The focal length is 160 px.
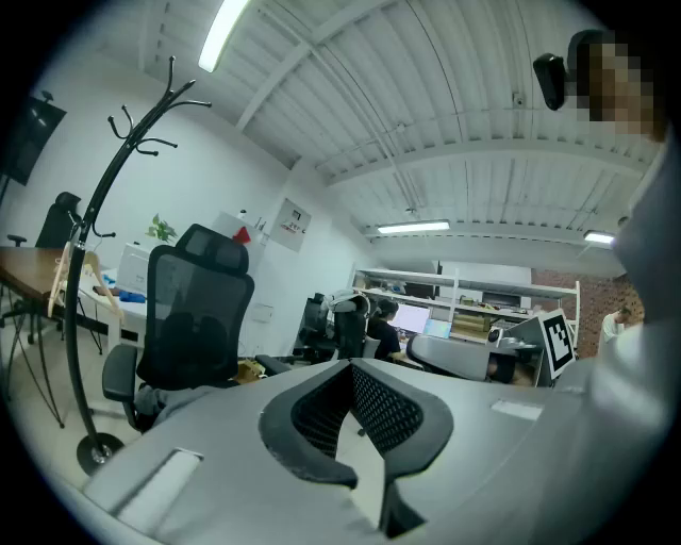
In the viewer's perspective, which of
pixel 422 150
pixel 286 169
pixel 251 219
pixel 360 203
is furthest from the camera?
pixel 360 203

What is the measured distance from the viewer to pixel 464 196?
1758 mm

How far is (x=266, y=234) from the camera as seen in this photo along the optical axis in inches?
54.36

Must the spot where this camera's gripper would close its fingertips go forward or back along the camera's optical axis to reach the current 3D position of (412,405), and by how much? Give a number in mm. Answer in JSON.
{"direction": "back", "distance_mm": 58}

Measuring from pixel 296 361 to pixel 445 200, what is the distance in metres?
3.19

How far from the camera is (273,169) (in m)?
1.80

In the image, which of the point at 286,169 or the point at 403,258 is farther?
the point at 403,258

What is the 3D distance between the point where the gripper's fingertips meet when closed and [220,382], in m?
0.89

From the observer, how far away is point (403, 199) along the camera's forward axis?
2.28 meters

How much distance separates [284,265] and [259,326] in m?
0.79

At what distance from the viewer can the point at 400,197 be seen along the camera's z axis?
2.25 metres

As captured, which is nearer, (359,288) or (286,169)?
(286,169)

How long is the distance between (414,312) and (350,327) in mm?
1124

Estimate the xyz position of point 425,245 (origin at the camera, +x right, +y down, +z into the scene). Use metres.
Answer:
(1.694, -0.609, 3.081)

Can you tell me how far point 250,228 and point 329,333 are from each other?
6.331 feet

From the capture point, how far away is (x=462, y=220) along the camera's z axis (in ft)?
7.34

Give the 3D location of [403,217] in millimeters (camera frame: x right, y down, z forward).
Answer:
(1106, -1041, 2731)

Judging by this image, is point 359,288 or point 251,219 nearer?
point 251,219

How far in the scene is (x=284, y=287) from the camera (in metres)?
1.93

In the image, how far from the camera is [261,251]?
1.36 m

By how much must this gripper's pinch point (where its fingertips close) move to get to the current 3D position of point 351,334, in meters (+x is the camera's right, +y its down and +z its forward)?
(0.062, 0.430, 1.135)

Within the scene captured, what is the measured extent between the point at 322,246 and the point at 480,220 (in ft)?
8.42

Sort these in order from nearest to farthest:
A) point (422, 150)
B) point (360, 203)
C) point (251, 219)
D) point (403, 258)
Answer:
point (422, 150) < point (251, 219) < point (360, 203) < point (403, 258)

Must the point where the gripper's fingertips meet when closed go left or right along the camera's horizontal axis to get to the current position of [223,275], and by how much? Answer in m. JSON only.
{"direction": "left", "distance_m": 0.588}

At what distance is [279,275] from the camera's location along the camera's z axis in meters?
1.87

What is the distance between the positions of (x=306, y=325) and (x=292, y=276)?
75.2 cm

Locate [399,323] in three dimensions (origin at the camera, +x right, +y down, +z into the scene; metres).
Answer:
(0.758, 0.649, 2.041)
